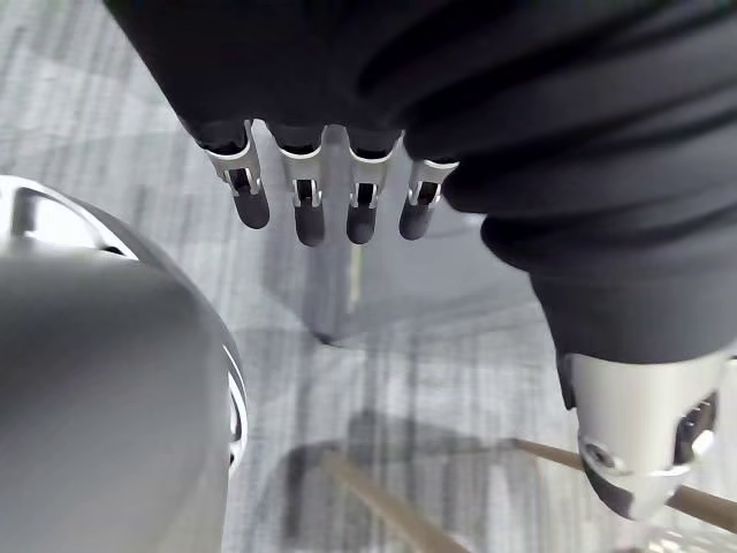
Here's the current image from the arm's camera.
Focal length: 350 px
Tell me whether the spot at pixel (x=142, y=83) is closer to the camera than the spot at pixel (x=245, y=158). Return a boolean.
false
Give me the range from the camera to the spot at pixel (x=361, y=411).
575 mm
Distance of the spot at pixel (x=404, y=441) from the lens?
589 mm
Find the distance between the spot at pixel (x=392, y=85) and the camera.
63 mm
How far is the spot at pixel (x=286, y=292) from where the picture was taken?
577 mm
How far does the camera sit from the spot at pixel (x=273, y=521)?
501 mm
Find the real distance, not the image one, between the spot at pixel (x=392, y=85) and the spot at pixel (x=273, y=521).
593 mm
